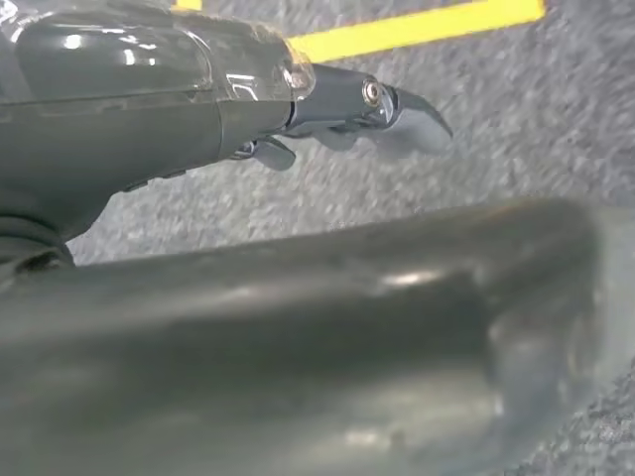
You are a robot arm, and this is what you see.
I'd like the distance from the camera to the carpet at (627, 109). roughly 39.9 centimetres
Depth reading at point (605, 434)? roughly 40.2 centimetres
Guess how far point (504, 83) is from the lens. roughly 43.3 centimetres
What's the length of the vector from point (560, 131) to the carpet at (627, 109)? roughly 6.6 centimetres
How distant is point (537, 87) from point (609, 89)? roughly 6.9 centimetres
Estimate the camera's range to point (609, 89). roughly 40.4 centimetres
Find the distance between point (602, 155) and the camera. roughly 40.5 centimetres
